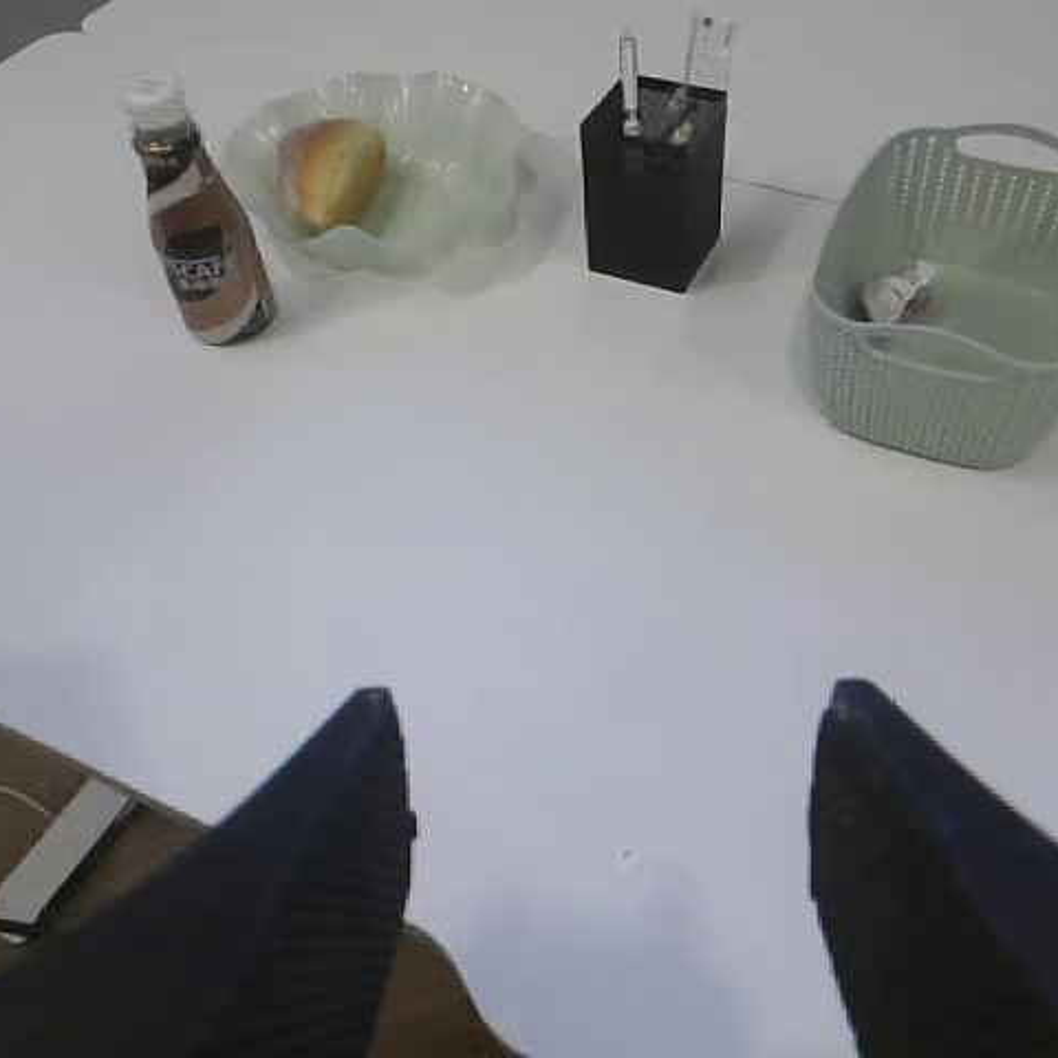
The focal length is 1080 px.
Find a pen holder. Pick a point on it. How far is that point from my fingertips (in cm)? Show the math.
Where the fingertips would meet: at (602, 713), depth: about 12.1 cm
Pen holder: at (649, 186), depth: about 67.2 cm
Ahead = object depth - fingertip depth = 67.2 - 12.1 = 55.1 cm
Right of the fingertips: about 2.4 cm
Down from the fingertips: about -21.2 cm
Total distance = sqrt(ahead^2 + right^2 + down^2) = sqrt(55.1^2 + 2.4^2 + (-21.2)^2) = 59.1 cm
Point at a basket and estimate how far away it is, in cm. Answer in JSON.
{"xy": [968, 384], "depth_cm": 54.6}
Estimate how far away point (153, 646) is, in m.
0.54
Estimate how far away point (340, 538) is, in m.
0.59
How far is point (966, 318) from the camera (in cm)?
68.7
